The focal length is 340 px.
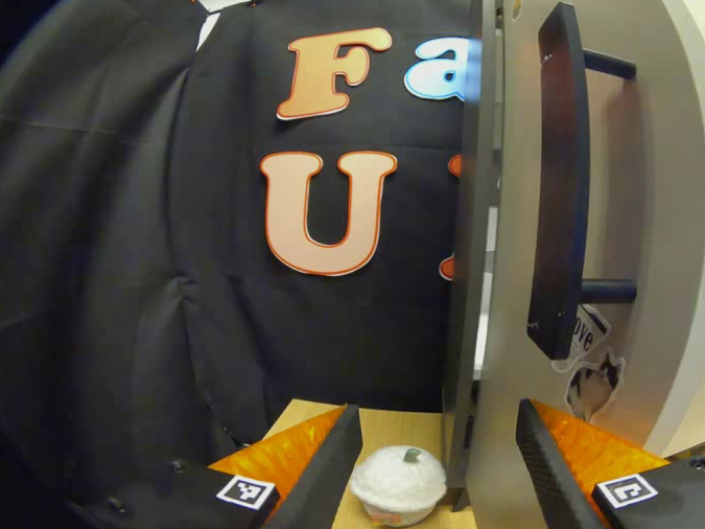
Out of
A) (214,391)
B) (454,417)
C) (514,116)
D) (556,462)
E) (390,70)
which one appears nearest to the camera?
(556,462)

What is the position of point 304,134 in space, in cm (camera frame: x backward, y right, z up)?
(-74.7, -13.1, 34.8)

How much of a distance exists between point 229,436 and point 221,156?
92.2cm

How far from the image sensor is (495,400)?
0.285 metres

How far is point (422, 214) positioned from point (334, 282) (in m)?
0.263

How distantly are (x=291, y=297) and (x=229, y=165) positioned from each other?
16.48 inches

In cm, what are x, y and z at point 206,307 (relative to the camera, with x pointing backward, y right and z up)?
(-83.0, -39.8, -12.9)

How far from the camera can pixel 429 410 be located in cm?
75.7

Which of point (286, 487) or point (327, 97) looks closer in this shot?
point (286, 487)

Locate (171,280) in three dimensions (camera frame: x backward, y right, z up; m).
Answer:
(-0.794, -0.486, -0.049)

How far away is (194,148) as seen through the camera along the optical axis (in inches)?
31.34

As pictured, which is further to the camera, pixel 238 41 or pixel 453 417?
pixel 238 41

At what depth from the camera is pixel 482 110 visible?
0.959 feet

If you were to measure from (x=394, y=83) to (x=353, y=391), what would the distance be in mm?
866

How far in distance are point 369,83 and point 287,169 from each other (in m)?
0.304

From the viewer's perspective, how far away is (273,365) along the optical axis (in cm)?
84.9

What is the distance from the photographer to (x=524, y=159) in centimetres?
23.8

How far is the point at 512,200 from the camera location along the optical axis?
0.897 feet

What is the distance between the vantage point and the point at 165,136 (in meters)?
0.758

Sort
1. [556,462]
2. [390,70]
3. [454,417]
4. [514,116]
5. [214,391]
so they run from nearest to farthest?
[556,462] < [514,116] < [454,417] < [390,70] < [214,391]

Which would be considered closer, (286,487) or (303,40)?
(286,487)

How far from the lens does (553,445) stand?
85 millimetres

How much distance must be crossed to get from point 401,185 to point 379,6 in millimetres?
675
